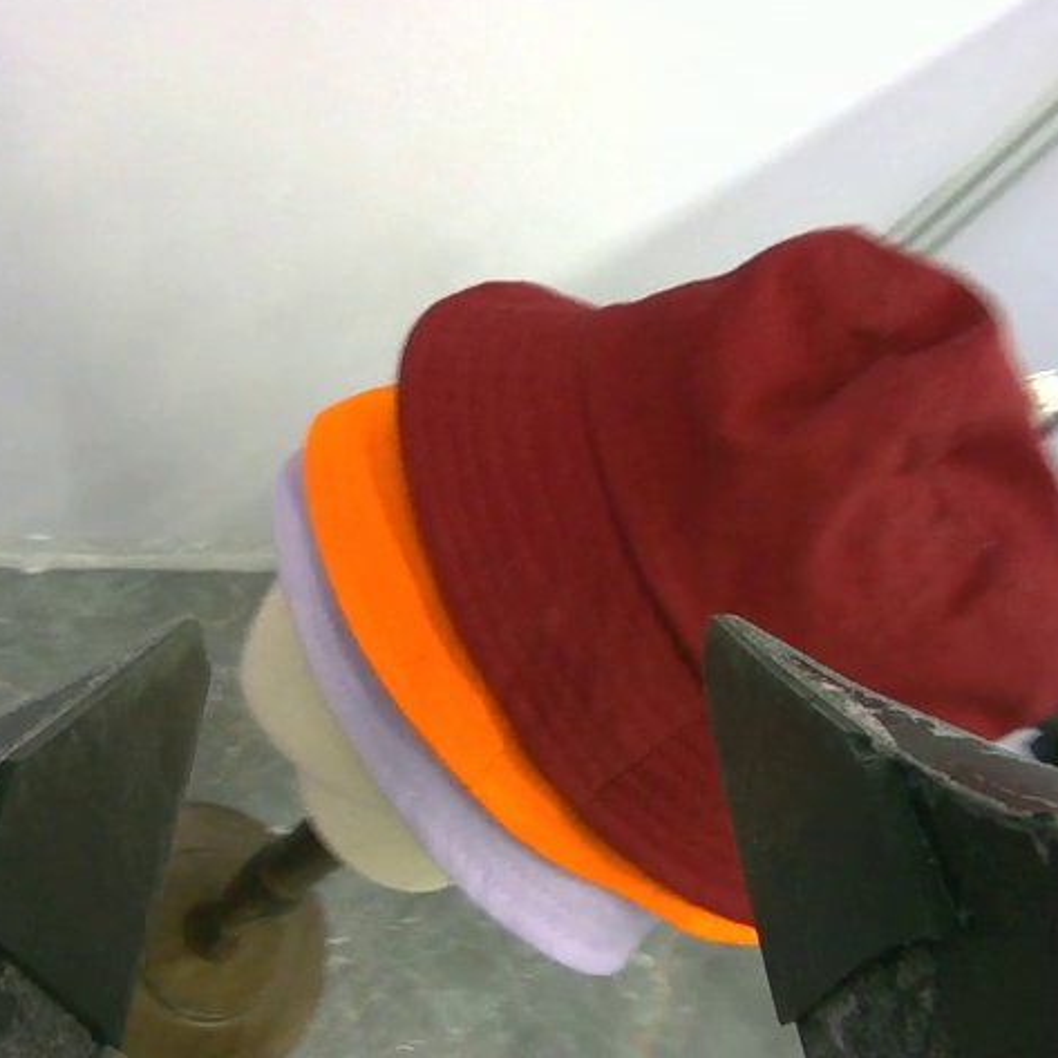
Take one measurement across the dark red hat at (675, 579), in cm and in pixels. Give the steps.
Actual span: about 15.5 cm
Opposite edges: (473, 655), (1039, 443)
Span in the image = sqrt((1039 - 473)^2 + (655 - 443)^2) = 604 px
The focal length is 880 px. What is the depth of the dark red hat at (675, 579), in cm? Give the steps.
Distance = focal length * actual span / span in the image = 880 * 15.5 / 604 = 22.6 cm
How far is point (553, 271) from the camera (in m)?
0.59
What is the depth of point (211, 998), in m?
0.45
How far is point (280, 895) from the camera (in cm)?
43.2
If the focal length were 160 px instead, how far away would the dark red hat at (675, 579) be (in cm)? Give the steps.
Distance = focal length * actual span / span in the image = 160 * 15.5 / 604 = 4.1 cm
